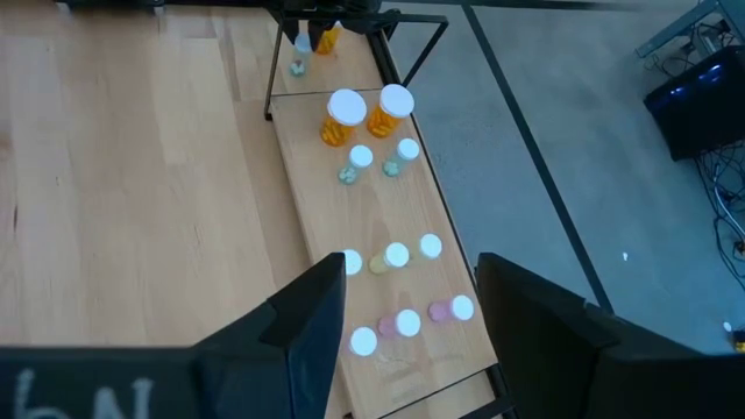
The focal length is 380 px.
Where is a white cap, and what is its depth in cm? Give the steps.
Pixel: (347, 108)
Edges: (333, 93), (361, 121)
Apparent size = √((361 - 333)² + (121 - 93)²) = 40 px
Physical size ≈ 4.6 cm
Depth = focal length · physical size / apparent size = 380 · 4.6 / 40 = 43.7 cm
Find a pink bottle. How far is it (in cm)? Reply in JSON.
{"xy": [454, 309], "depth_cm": 40.3}
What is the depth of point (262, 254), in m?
0.46
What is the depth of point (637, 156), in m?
2.32
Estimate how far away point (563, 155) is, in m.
2.08
